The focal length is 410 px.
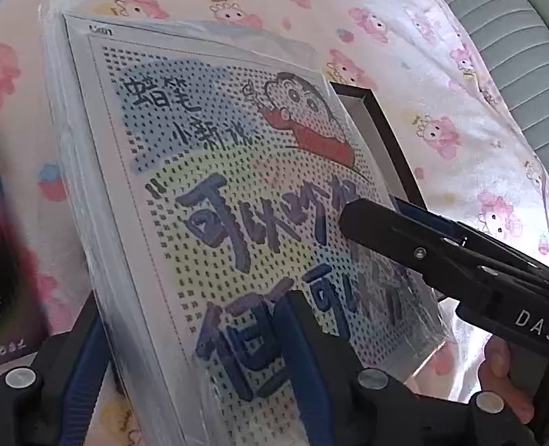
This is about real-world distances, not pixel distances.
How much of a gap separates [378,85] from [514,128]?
0.37m

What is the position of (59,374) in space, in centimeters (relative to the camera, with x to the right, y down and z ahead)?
(-4.1, 3.1, 6.9)

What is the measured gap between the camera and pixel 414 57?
64.2cm

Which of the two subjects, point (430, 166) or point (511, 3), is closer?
point (430, 166)

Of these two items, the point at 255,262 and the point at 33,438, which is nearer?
the point at 33,438

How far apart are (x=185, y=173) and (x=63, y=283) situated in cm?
18.1

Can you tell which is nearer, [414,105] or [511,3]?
[414,105]

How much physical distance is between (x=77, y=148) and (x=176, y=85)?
4.4cm

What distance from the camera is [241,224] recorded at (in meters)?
0.12

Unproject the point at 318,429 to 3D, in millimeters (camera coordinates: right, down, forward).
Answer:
(10, 40, 73)

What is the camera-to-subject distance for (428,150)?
1.815 feet

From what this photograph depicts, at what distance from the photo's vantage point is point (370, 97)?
41.2cm

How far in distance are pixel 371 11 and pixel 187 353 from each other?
731mm

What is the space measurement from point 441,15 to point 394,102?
428mm

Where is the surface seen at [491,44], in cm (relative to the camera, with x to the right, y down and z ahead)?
(53.3, -39.6, 80.4)

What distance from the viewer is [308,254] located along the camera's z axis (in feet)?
0.46

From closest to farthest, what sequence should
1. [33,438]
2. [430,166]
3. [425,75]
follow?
[33,438] < [430,166] < [425,75]

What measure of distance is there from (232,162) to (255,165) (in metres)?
0.01

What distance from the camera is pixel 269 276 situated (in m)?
0.12

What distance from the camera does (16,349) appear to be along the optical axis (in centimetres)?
20.0

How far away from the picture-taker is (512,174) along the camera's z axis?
1.806 feet

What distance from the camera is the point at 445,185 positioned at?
531 mm

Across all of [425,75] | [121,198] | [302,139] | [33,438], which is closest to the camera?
[33,438]
